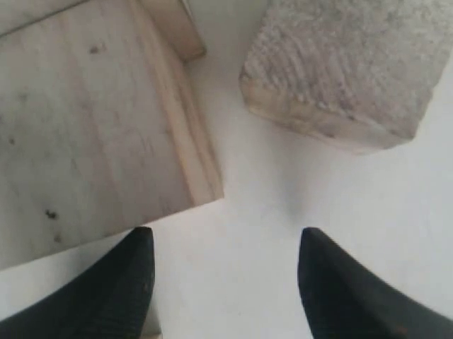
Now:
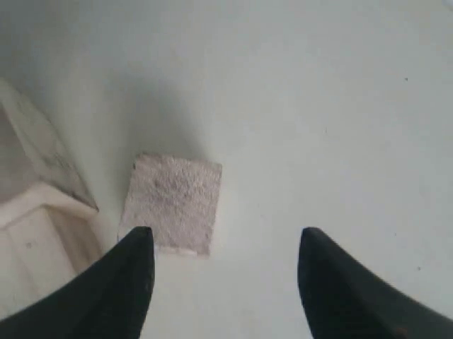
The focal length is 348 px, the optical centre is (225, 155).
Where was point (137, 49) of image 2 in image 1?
out of view
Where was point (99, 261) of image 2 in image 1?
on the gripper
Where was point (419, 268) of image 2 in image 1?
out of view
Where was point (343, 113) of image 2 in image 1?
out of view
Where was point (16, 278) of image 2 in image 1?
[69, 102]
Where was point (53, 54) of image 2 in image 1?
out of view
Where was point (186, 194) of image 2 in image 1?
[393, 15]
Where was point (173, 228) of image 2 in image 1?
[353, 76]
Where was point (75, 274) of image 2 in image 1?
[166, 116]
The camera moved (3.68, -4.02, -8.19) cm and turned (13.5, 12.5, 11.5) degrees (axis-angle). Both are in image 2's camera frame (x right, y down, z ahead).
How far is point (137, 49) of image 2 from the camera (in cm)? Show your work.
Match in image 1: out of view, so can't triangulate
Estimated depth ≈ 26.8 cm
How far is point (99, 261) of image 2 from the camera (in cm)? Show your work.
Match in image 1: it moves with the camera, so can't triangulate
Estimated depth ≈ 9.2 cm
